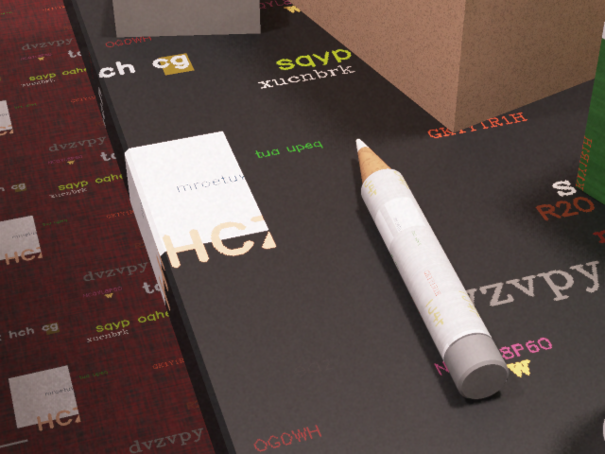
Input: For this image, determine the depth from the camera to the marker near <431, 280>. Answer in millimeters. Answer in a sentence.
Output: The camera is 422 millimeters from the marker near <431, 280>.
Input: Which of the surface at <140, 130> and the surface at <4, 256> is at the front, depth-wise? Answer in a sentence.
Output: The surface at <140, 130> is in front.
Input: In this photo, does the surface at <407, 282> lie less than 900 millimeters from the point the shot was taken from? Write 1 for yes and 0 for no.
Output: 1
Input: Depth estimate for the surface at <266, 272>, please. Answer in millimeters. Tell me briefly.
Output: 451 millimeters from the camera.
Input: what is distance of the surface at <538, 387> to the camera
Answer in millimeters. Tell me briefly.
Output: Estimated at 407 millimeters.
